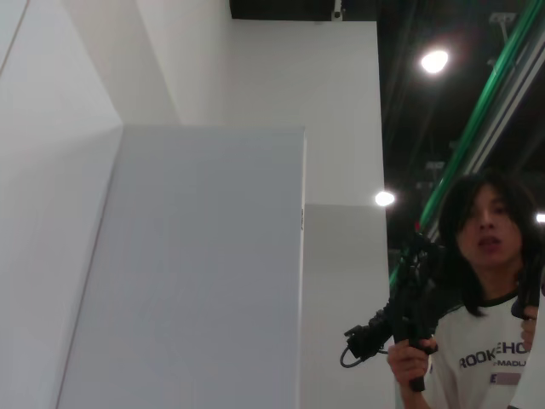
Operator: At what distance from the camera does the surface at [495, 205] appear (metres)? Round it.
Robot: 1.16 m
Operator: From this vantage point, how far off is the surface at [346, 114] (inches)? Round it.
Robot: 90 in
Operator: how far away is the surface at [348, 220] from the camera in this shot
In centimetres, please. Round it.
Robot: 205 cm
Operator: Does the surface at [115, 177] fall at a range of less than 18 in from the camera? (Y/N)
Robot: N
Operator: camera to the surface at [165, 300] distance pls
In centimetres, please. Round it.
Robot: 91 cm
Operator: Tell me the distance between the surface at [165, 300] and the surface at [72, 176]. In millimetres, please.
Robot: 264 mm
